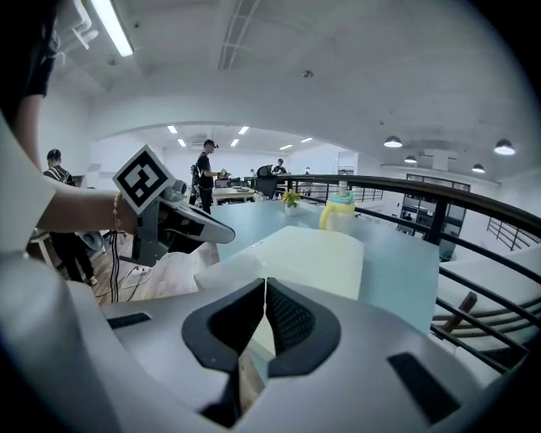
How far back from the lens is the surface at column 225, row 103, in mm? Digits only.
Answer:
2058
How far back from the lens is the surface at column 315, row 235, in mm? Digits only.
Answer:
358
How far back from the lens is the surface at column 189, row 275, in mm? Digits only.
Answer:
1237
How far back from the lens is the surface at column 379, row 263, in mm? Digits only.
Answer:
306
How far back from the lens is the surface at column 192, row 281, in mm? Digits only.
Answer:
1162
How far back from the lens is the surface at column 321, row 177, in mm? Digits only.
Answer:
1070
